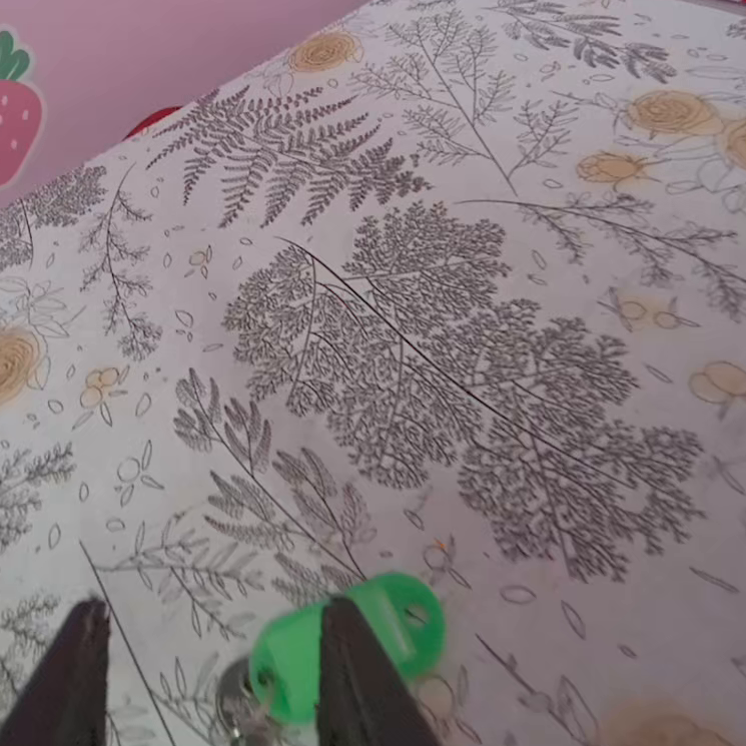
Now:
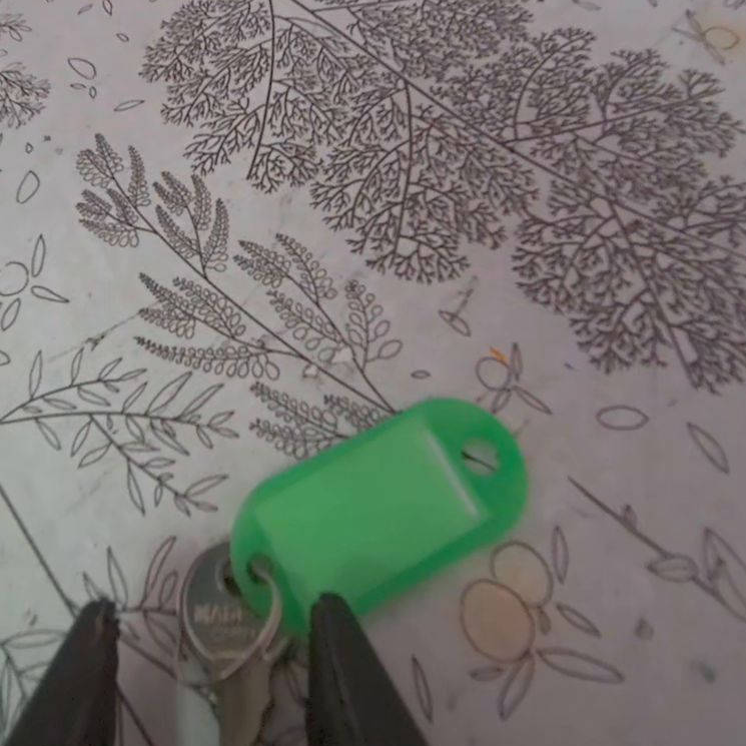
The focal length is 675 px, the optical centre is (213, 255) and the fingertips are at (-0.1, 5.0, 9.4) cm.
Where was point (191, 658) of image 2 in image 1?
[221, 734]
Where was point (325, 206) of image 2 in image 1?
[336, 429]
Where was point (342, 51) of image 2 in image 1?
[360, 311]
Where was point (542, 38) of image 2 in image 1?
[501, 306]
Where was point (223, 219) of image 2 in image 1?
[268, 434]
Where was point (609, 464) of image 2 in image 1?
[504, 626]
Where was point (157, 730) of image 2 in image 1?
out of view
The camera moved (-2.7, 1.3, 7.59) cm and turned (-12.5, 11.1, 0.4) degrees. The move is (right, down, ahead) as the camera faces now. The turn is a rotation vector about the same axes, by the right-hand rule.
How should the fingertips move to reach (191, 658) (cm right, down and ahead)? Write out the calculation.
Same point in image 1: (221, 734)
Lens distortion: small, but non-square pixels can throw off triangulation
Estimated depth ≈ 10.1 cm
Right of the camera ≈ -0.3 cm
Down from the camera ≈ 5.7 cm
Offset = (right, down, depth) − fingertips = (-0.3, 5.7, 10.1) − (-0.1, 5.0, 9.4) = (-0.2, 0.7, 0.7) cm
Is that point where the fingertips would close? yes
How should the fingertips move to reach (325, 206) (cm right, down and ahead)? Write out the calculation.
Same point in image 1: (336, 429)
Lens distortion: small
Without the rotation = (336, 429) rotated by (12.5, -11.1, -0.4) degrees = (202, 276)
Shift in x = 202 − 325 = -123 px
Pixels from centre = 202 − 213 = -11 px
Depth = (focal length × move right − pixels from centre × move ahead) / shift = (675 × (-2.7) − (-11) × 7.59) / (-123) = (-1822.5 − (-83.49)) / (-123) = -1739.01 / (-123) = 14.1 cm
Right of the camera = (x − centre x) × depth / focal length = (325 − 213) × 14.1 / 675 = 2.3 cm
Down from the camera = (y − centre y) × depth / focal length = (206 − 255) × 14.1 / 675 = -1.0 cm
Offset = (right, down, depth) − fingertips = (2.3, -1.0, 14.1) − (-0.1, 5.0, 9.4) = (2.4, -6.0, 4.7) cm
Is that point where the fingertips would close? no
